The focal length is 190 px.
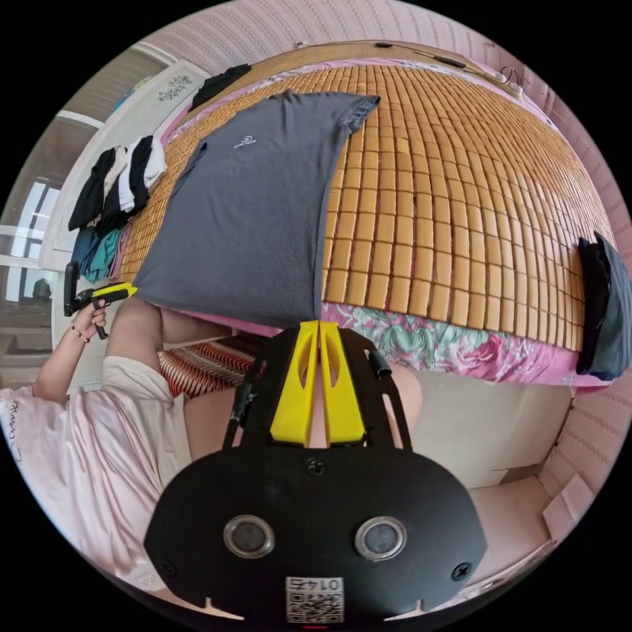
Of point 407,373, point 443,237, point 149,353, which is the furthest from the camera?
point 149,353

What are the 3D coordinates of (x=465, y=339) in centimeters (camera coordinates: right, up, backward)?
(18.4, -2.0, -18.1)

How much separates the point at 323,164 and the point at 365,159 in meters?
0.066

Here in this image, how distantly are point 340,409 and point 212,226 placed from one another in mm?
385

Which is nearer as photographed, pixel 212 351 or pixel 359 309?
pixel 359 309

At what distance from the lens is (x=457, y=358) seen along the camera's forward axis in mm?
193

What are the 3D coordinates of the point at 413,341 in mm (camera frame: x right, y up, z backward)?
(120, -22, -205)

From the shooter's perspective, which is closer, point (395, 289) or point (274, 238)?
point (395, 289)

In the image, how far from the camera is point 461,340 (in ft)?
0.602

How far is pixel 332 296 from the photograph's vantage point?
0.749 feet

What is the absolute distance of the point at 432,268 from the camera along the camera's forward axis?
0.622 ft

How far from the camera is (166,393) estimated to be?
1.125 ft

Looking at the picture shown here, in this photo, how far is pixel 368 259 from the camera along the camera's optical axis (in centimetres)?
21.4

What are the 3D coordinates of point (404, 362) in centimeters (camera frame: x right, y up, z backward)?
(12.2, -5.2, -22.8)

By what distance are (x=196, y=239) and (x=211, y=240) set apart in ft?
0.176

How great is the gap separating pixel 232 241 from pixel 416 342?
317 millimetres

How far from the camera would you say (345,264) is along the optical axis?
0.223 meters

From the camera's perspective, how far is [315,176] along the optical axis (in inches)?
9.26

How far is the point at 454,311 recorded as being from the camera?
0.595ft

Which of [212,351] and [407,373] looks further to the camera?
[212,351]

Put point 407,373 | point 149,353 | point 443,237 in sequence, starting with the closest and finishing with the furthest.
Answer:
point 443,237 < point 407,373 < point 149,353

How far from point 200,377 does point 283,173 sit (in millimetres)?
422

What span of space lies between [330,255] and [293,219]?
84 mm
